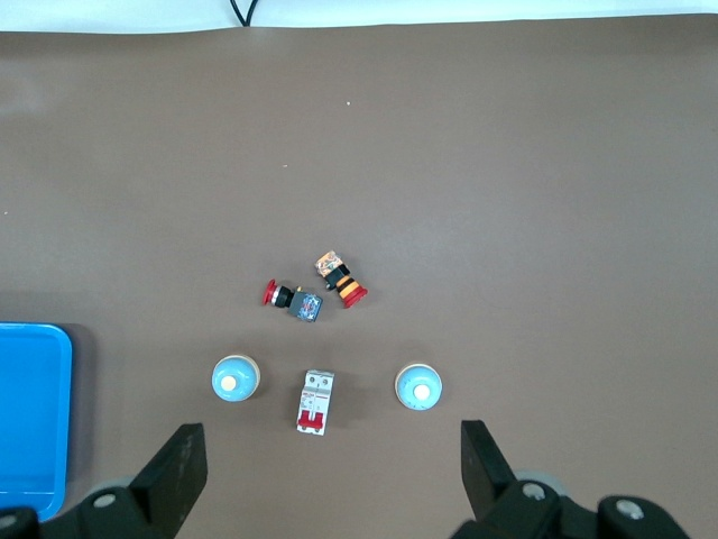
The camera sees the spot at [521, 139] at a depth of 62.5 centimetres.
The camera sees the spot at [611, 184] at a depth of 62.3 centimetres.
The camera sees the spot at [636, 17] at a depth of 63.1 centimetres.
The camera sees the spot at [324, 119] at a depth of 62.4 centimetres.
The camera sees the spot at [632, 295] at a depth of 61.9 centimetres.
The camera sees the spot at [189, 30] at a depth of 62.7 centimetres.
